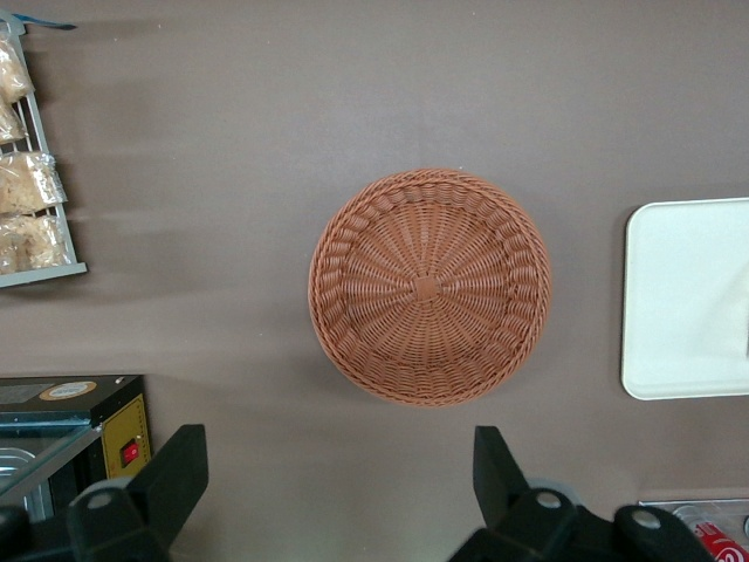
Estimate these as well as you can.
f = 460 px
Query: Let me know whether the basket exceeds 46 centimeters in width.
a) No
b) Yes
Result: a) No
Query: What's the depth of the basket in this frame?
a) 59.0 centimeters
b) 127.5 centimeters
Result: a) 59.0 centimeters
